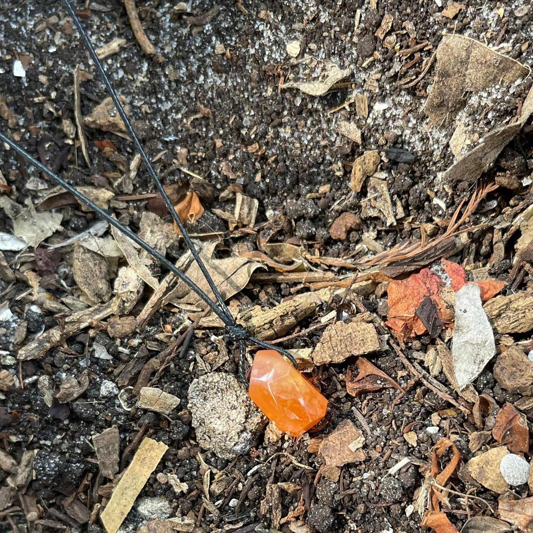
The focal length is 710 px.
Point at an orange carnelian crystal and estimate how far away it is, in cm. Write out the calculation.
Pixel: (284, 394)
Opposite edges: (255, 357), (312, 426)
Apparent size = √((312 - 255)² + (426 - 357)²) = 89 px
Real size ≈ 2.4 cm
Depth = focal length × real size / apparent size = 710 × 2.4 / 89 = 19.1 cm
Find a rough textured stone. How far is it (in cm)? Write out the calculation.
Pixel: (224, 414)
Opposite edges: (203, 376), (243, 452)
Apparent size = √((243 - 203)² + (452 - 376)²) = 86 px
Real size ≈ 2.4 cm
Depth = focal length × real size / apparent size = 710 × 2.4 / 86 = 19.8 cm
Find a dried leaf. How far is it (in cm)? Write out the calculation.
Pixel: (470, 336)
Opposite edges: (464, 387), (471, 283)
Apparent size = √((471 - 464)² + (387 - 283)²) = 104 px
Real size ≈ 2.7 cm
Depth = focal length × real size / apparent size = 710 × 2.7 / 104 = 18.4 cm
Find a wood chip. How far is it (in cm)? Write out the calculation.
Pixel: (80, 118)
Opposite edges: (75, 66), (88, 166)
Apparent size = √((88 - 75)² + (166 - 66)²) = 101 px
Real size ≈ 3.2 cm
Depth = focal length × real size / apparent size = 710 × 3.2 / 101 = 22.5 cm
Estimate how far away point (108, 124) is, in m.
0.223
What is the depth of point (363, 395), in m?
0.192
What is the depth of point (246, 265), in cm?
21.5
